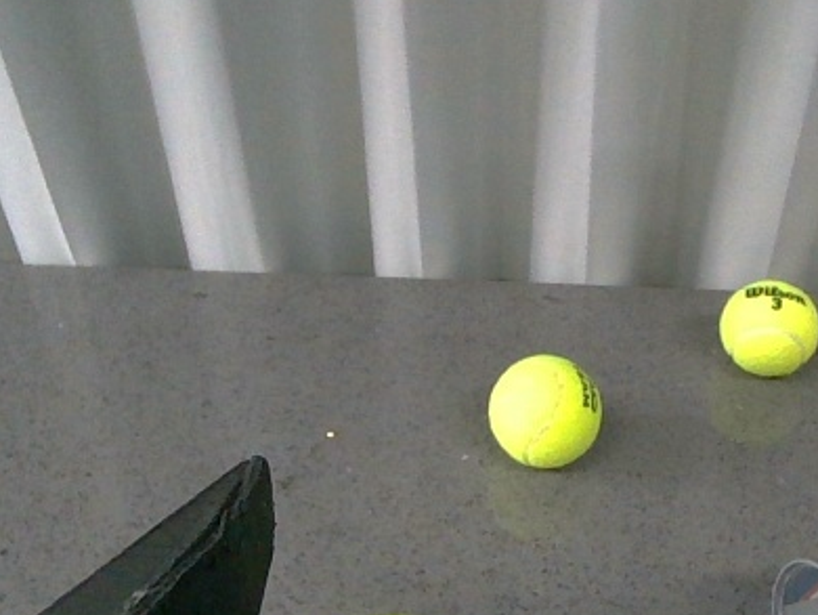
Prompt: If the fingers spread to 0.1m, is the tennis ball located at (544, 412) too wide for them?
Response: no

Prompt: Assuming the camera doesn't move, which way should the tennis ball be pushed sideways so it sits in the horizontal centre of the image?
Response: left

